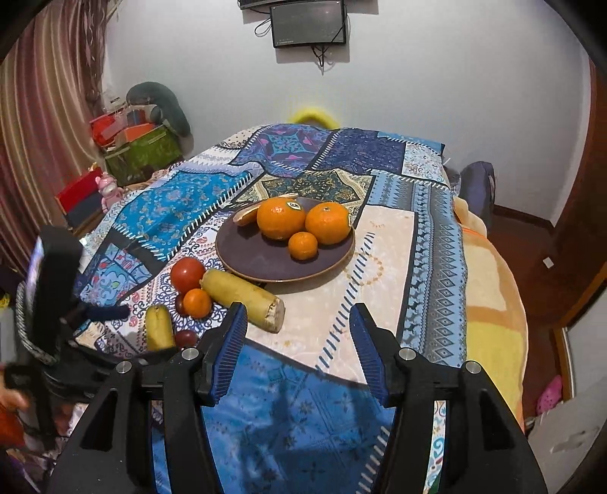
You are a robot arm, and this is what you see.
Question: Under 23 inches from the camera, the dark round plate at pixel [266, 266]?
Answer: yes

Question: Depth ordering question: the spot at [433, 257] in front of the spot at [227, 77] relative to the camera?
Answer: yes

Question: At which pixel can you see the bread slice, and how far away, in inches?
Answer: not in frame

